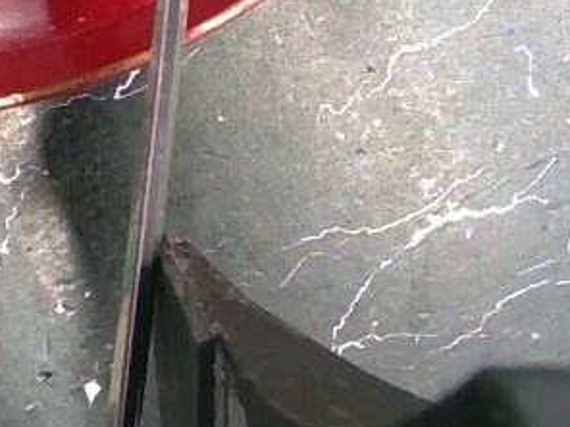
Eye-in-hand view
Q1. ok so the surface at (131, 177) and the surface at (544, 406), which one is further away from the camera in this shot
A1. The surface at (131, 177).

Q2. What's the depth to the surface at (443, 352), in m? No need to be exact.
A2. 0.24 metres.

Q3. For this image, is the surface at (189, 177) less than 0.1 metres away from the camera? Reply YES or NO.
A3. NO.

Q4. What's the distance to the surface at (264, 14) from the camera position, in m? No need to be exact.
A4. 0.20 metres.

Q5. If I'm looking through this camera, how far away is the surface at (517, 197), in m? No need to be exact.
A5. 0.23 metres.

Q6. Work out how far the surface at (468, 91) is from the camera's viewpoint. (Unit: m) No need to be exact.
A6. 0.22 metres.

Q7. I'm wondering how far the surface at (131, 177) is from the surface at (443, 352). (Unit: m) No need to be exact.
A7. 0.09 metres.

